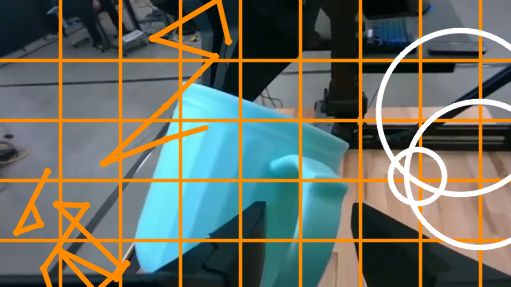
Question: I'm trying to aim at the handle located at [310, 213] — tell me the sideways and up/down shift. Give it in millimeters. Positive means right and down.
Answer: [-2, -10]

